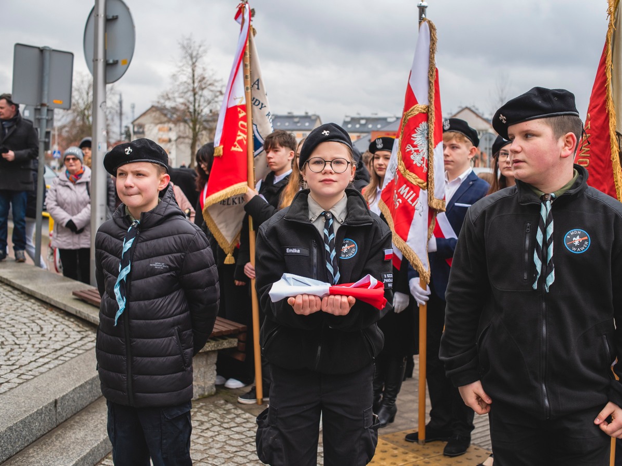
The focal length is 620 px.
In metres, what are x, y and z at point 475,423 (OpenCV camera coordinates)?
(1.35, 1.56, 5.03)

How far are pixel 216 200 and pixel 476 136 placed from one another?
7.06ft

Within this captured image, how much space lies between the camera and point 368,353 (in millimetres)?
2986

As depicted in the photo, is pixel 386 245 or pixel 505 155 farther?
pixel 505 155

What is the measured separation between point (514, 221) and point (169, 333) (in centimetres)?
175

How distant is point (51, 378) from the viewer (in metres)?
4.36

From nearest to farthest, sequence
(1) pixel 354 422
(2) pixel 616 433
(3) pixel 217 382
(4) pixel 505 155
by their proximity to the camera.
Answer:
(2) pixel 616 433
(1) pixel 354 422
(4) pixel 505 155
(3) pixel 217 382

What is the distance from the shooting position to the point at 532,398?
2.38 meters

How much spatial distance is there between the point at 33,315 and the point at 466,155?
4.40 meters

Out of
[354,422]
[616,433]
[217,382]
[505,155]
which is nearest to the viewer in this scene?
[616,433]

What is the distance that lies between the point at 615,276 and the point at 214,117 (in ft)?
109

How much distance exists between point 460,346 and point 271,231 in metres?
1.03

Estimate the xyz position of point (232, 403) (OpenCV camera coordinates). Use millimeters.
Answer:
(-653, 1427, 5184)

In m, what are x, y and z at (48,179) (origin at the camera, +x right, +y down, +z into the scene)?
(-6.38, -1.29, 15.12)

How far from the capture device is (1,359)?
15.4ft

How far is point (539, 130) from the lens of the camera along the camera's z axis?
2.42 m

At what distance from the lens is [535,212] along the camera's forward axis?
2456mm

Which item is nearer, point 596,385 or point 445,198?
point 596,385

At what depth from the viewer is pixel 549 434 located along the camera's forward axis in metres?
2.45

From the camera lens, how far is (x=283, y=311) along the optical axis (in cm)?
277

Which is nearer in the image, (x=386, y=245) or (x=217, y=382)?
(x=386, y=245)

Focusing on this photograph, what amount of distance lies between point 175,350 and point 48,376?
1763 millimetres

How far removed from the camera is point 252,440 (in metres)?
4.43
